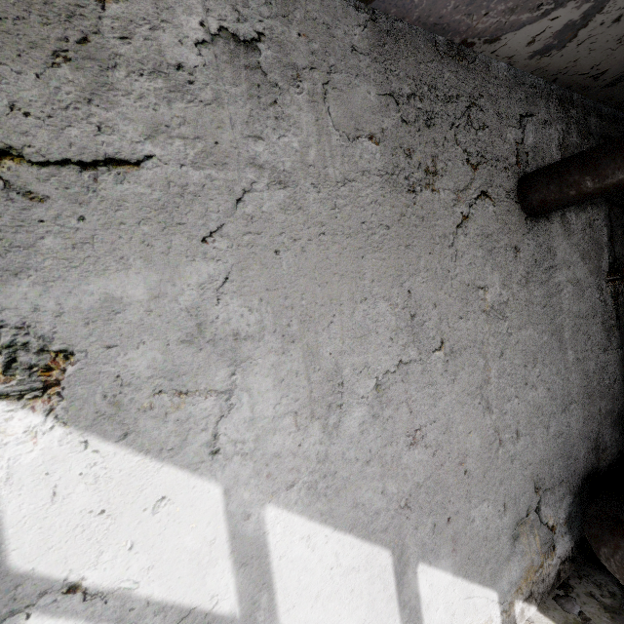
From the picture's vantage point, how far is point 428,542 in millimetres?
3070

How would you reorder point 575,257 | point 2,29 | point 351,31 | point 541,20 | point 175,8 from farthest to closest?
point 575,257 → point 541,20 → point 351,31 → point 175,8 → point 2,29

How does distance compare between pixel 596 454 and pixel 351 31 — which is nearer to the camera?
pixel 351 31

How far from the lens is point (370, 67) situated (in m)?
3.01

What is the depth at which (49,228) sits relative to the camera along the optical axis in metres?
1.81

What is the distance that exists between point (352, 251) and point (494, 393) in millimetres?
2491

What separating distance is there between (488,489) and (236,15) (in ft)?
16.9

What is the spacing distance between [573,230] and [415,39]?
3.63 metres

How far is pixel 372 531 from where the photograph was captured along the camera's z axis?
9.07ft

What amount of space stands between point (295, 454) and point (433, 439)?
1.54 meters

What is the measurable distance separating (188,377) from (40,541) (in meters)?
1.13

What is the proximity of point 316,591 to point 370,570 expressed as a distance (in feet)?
1.79

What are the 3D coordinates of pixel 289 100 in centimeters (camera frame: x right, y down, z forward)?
(-19, -175, 258)

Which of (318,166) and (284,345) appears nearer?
(284,345)

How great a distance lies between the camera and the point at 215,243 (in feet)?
7.37

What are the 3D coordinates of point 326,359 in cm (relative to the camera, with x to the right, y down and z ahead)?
(12, 40, 263)

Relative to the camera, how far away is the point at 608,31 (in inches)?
150

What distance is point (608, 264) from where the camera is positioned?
5.29 metres

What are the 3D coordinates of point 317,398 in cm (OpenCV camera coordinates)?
(4, 71, 257)

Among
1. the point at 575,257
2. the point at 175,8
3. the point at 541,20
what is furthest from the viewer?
the point at 575,257

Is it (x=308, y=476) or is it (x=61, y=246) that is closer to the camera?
(x=61, y=246)

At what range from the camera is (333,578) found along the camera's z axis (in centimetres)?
256

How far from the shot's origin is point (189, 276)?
215cm
